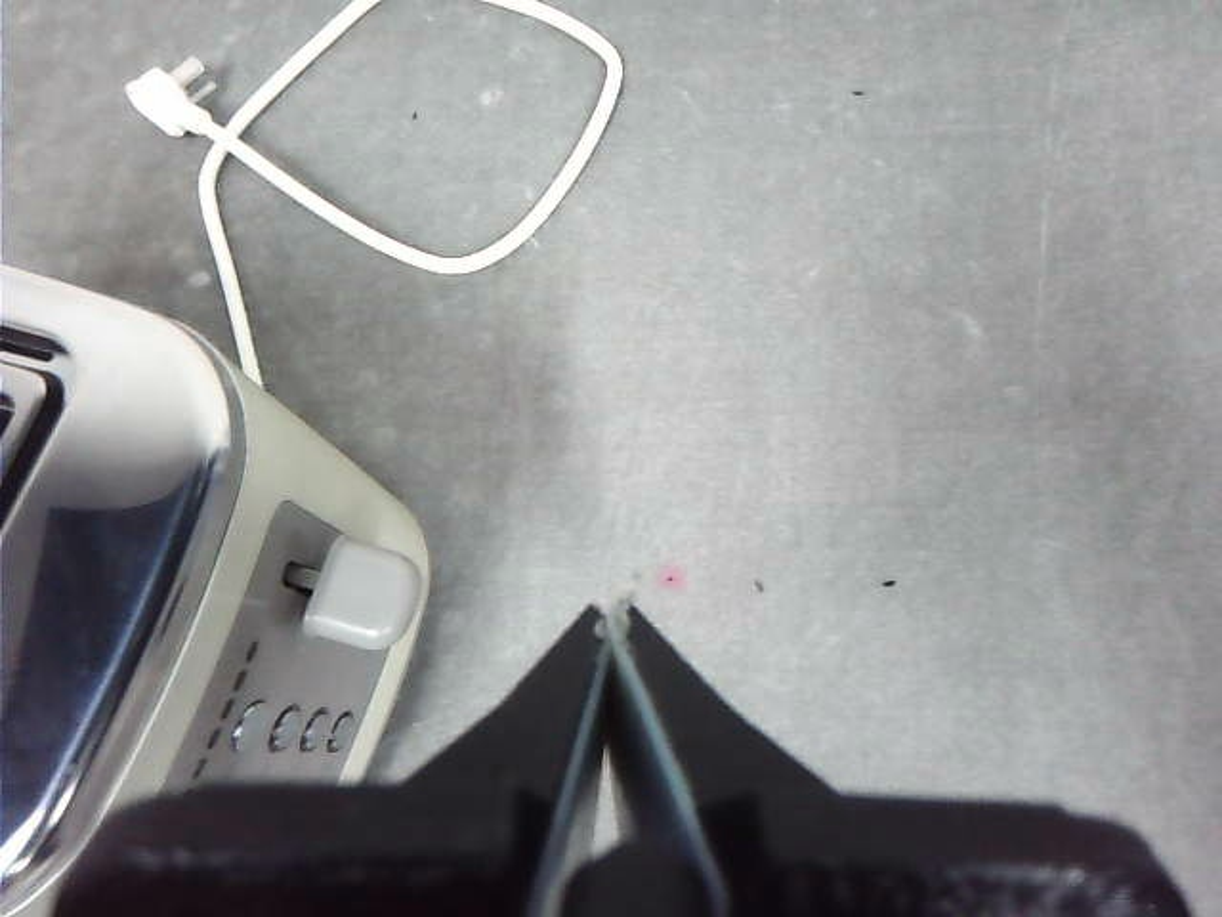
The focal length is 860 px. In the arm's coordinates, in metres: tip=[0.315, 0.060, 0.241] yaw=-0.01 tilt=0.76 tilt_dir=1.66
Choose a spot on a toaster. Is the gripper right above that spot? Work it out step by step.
Toaster: pixel (153, 614)
Spot straight below the gripper: (674, 732)
Error right in the image ≈ -0.109 m
Error up in the image ≈ 0.012 m
Image right, in the arm's axes = (cos(yaw), sin(yaw)) = (cos(-0.01), sin(-0.01)) = (1.000, -0.010)
Image up, in the arm's axes = (-sin(yaw), cos(yaw)) = (0.010, 1.000)
Move = error right × image right + error up × image up = -0.109 × (1.000, -0.010) + 0.012 × (0.010, 1.000) = (-0.109, 0.013) m
Target = tip + move = (0.315, 0.060) + (-0.109, 0.013) = (0.206, 0.073) m
Distance to move = √((-0.109)² + 0.013²) = 0.110 m
Lined up (within 0.02 m)? 0.110 ≥ 0.02, so no
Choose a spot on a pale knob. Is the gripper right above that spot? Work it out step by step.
Pale knob: pixel (361, 589)
Spot straight below the gripper: (674, 732)
Error right in the image ≈ -0.076 m
Error up in the image ≈ 0.025 m
Image right, in the arm's axes = (cos(yaw), sin(yaw)) = (cos(-0.01), sin(-0.01)) = (1.000, -0.010)
Image up, in the arm's axes = (-sin(yaw), cos(yaw)) = (0.010, 1.000)
Move = error right × image right + error up × image up = -0.076 × (1.000, -0.010) + 0.025 × (0.010, 1.000) = (-0.076, 0.026) m
Target = tip + move = (0.315, 0.060) + (-0.076, 0.026) = (0.239, 0.086) m
Distance to move = √((-0.076)² + 0.026²) = 0.080 m
Lined up (within 0.02 m)? 0.080 ≥ 0.02, so no
